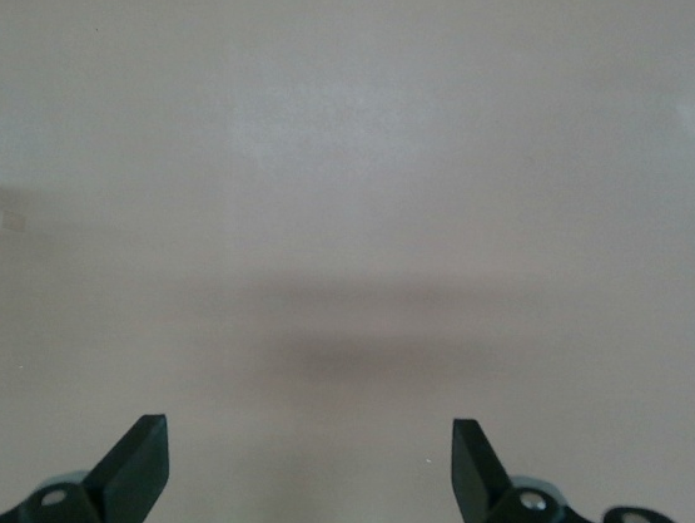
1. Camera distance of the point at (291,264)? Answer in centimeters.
62.6 centimeters
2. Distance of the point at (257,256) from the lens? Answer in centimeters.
62.4 centimeters
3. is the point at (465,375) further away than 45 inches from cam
nope
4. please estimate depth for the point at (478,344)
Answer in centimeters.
64.1 centimeters
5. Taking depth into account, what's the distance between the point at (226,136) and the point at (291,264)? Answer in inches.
7.1 inches
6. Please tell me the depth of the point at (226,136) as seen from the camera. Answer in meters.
0.601 meters
